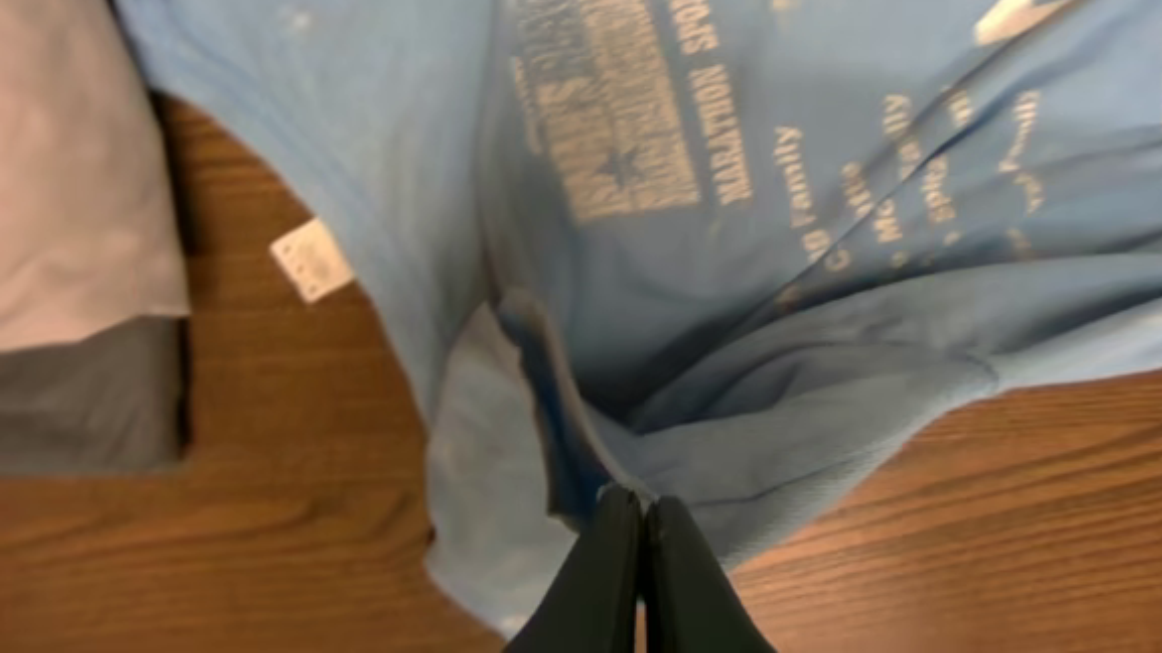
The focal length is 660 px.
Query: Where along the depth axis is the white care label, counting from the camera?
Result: 9.8 inches
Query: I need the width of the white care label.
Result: 0.9 inches
